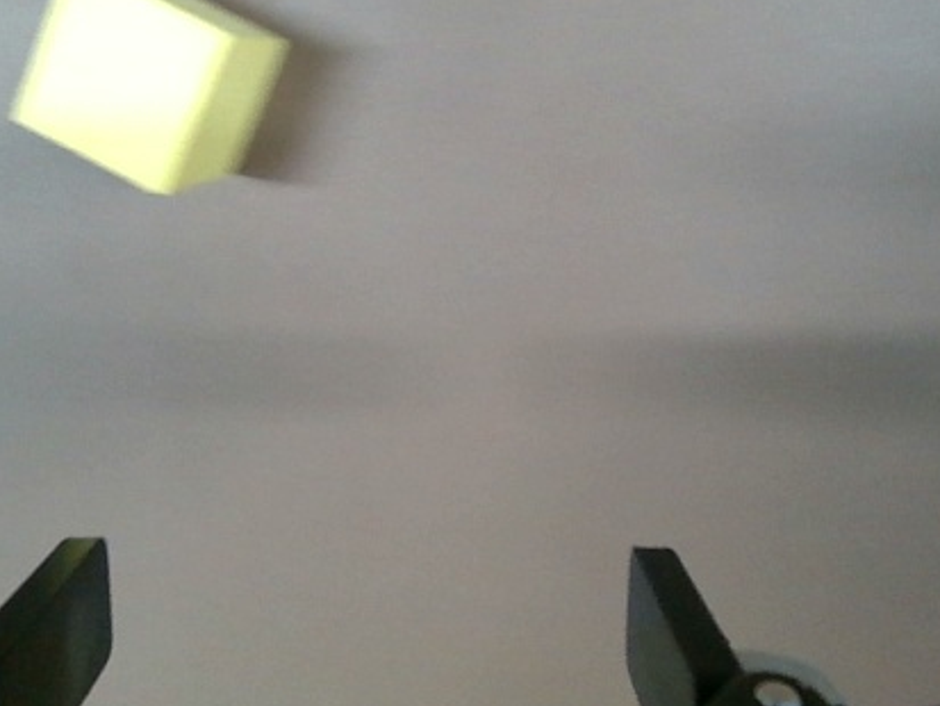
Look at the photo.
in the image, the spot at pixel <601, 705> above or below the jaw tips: below
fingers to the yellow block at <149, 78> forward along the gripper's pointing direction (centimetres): 14.0
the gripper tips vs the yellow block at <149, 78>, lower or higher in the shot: lower
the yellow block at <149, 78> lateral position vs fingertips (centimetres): left: 8.2
